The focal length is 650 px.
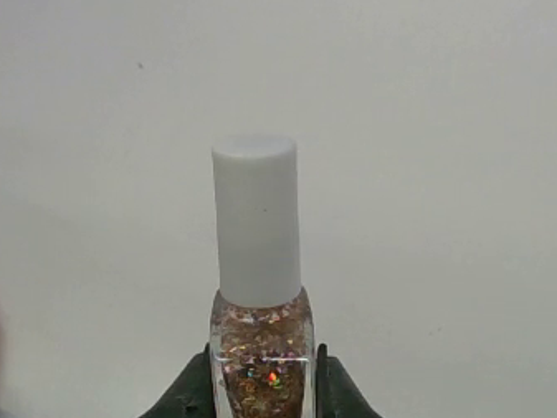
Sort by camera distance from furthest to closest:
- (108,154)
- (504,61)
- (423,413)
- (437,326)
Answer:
(108,154) > (504,61) > (437,326) > (423,413)

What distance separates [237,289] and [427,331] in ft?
0.905

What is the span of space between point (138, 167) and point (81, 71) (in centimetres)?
12.6

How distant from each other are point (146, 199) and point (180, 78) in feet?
0.375

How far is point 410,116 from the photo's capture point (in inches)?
18.24

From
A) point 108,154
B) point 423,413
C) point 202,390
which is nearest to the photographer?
point 202,390

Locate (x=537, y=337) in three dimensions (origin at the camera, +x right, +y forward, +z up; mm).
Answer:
(148, 358, -73)

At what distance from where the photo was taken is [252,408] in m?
0.118

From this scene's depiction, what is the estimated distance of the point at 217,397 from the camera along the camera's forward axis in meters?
0.121

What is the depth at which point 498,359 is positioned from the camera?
356 mm

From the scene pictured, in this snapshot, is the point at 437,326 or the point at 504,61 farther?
the point at 504,61

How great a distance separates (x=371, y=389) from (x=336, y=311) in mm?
54

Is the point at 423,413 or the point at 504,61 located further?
the point at 504,61

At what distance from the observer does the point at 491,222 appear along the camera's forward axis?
40.4cm

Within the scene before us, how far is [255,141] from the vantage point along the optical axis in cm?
11.8

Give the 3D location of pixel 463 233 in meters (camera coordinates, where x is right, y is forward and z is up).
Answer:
(0.116, 0.404, -0.016)

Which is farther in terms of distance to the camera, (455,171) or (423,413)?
(455,171)

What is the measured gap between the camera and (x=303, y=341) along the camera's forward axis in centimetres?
12.1

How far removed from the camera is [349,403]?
11.1 centimetres

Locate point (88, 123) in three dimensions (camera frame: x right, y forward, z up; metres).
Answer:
(-0.150, 0.529, 0.067)

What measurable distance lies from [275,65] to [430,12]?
0.413 ft

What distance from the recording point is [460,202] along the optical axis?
0.418m
